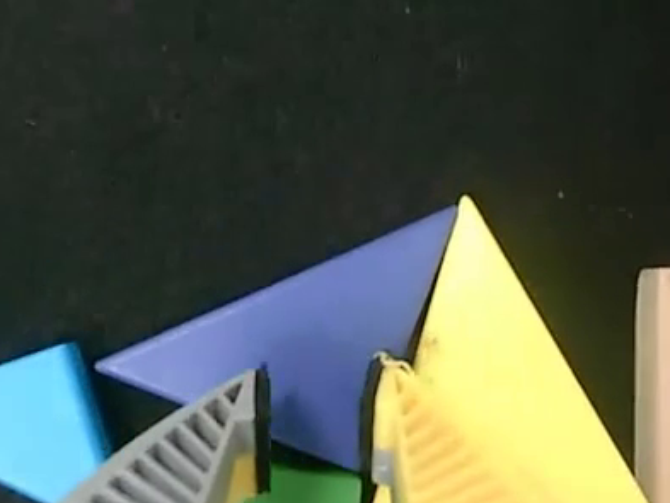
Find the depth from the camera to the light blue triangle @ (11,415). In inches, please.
4.9 inches.
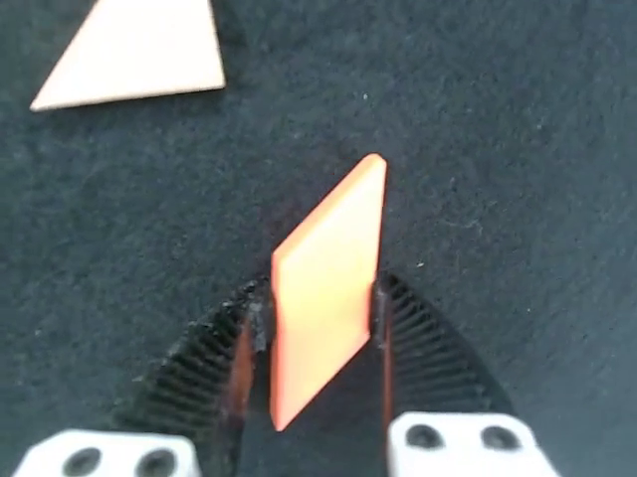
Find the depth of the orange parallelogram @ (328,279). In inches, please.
4.5 inches.
